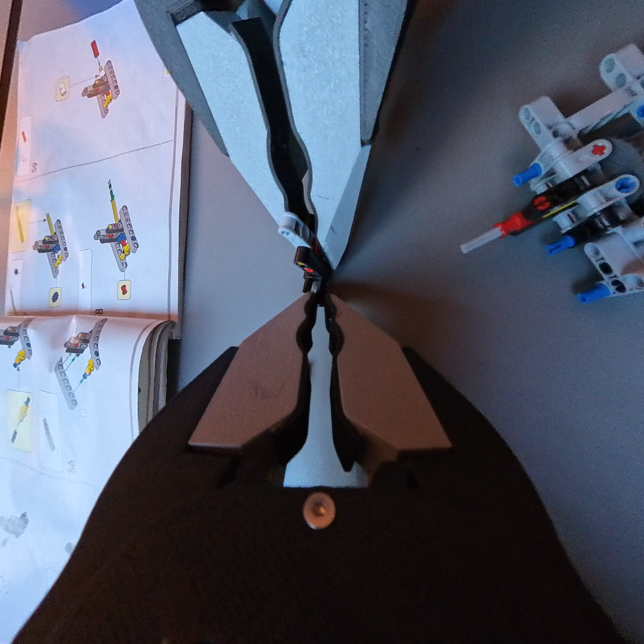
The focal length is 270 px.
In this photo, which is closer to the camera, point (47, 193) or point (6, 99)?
point (47, 193)

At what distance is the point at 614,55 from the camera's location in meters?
0.106

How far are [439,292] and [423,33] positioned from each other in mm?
142

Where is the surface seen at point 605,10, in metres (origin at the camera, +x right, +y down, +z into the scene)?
(0.128, -0.141, 0.122)

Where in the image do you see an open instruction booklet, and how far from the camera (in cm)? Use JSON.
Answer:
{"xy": [87, 209], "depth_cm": 21.4}

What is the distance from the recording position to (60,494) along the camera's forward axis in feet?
0.624

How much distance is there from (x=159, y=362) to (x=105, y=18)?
291 millimetres

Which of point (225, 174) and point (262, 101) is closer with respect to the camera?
point (262, 101)

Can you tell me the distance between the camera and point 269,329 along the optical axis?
0.342ft

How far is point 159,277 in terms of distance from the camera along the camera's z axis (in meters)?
0.189

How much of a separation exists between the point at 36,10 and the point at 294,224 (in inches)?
15.63

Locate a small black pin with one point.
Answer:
(320,294)

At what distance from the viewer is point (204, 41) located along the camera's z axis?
9.0 cm

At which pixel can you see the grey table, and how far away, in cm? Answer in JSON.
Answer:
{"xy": [484, 356], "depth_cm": 12.9}

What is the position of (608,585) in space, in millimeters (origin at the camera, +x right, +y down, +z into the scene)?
(116, 107, 110)

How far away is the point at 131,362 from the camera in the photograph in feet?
0.528

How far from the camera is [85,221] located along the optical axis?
21.3cm

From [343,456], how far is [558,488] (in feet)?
0.311

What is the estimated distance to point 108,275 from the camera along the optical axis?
0.202m

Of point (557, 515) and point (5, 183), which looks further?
point (5, 183)
